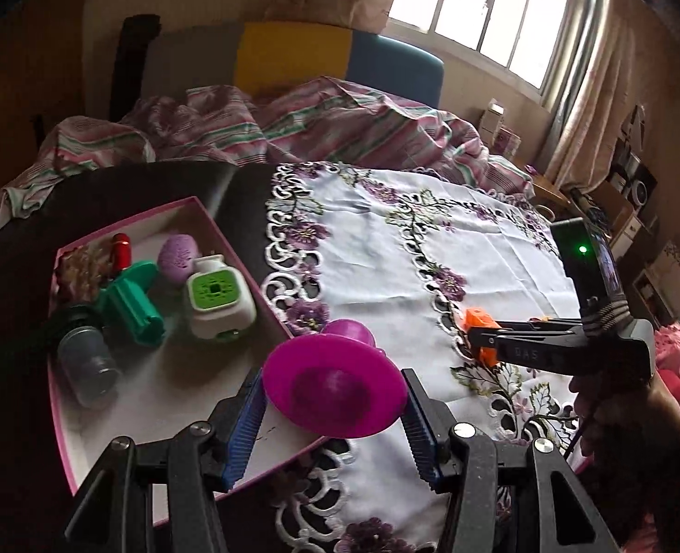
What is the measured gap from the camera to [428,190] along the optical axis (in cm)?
52.8

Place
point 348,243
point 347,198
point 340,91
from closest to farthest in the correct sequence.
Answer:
point 348,243
point 347,198
point 340,91

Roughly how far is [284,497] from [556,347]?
0.198 metres

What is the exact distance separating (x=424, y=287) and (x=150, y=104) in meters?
1.022

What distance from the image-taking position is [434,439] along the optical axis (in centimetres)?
6.7

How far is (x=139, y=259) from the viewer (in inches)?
9.92

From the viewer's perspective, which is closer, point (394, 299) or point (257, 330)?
point (257, 330)

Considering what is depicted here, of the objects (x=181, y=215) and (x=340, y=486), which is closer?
(x=340, y=486)

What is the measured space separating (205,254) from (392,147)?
1.725ft

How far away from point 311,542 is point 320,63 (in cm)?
110.7

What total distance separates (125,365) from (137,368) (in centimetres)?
1.2

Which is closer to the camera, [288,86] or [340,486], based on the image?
[340,486]

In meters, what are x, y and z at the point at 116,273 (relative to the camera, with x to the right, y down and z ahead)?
(-0.209, -0.007, 0.207)

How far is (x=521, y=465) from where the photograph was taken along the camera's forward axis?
0.178ft

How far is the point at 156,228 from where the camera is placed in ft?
0.932

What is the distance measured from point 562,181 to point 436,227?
1.493 meters

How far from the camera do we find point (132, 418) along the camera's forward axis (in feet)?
0.475

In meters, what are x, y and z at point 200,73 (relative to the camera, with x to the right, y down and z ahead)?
(-0.466, -0.709, 0.706)

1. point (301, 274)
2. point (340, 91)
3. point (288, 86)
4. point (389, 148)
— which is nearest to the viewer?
point (301, 274)

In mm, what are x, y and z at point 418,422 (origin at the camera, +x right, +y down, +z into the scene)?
(25, 46, 80)

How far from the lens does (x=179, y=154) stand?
53.3 centimetres

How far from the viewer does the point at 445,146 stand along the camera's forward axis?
63.8 centimetres

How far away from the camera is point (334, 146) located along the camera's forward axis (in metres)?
0.652
